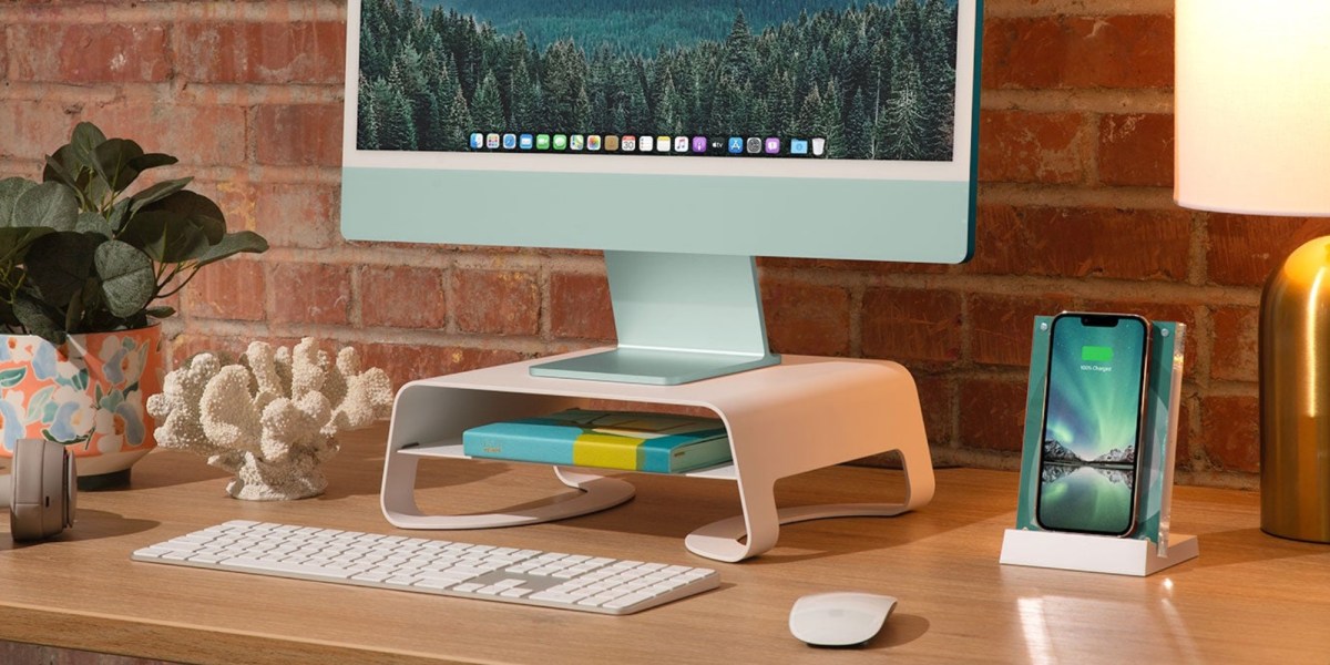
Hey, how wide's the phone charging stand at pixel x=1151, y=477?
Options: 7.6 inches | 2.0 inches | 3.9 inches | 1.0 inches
3.9 inches
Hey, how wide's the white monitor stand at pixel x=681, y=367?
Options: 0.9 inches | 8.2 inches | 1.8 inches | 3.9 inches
8.2 inches
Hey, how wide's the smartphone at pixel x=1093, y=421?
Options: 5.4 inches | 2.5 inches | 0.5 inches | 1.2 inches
2.5 inches
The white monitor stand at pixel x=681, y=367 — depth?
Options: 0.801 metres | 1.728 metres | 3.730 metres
1.728 metres
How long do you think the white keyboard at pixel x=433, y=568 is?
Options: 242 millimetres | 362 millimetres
362 millimetres
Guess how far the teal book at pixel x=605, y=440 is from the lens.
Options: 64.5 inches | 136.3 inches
64.5 inches
